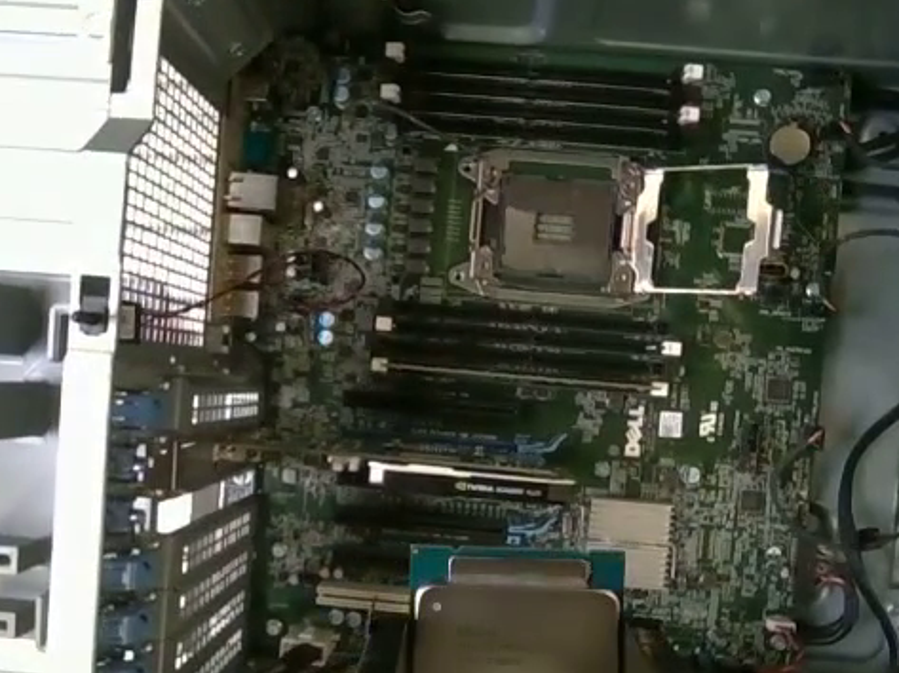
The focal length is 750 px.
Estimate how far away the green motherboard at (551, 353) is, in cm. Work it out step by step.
Real span ≈ 28.7 cm
Opposite edges: (266, 352), (822, 355)
Span in the image = √((822 − 266)² + (355 − 352)²) = 556 px
Distance = focal length × real span ÷ span in the image = 750 × 28.7 ÷ 556 = 38.7 cm
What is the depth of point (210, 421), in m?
0.318
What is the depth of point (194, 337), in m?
0.340
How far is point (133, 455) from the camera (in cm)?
27.8
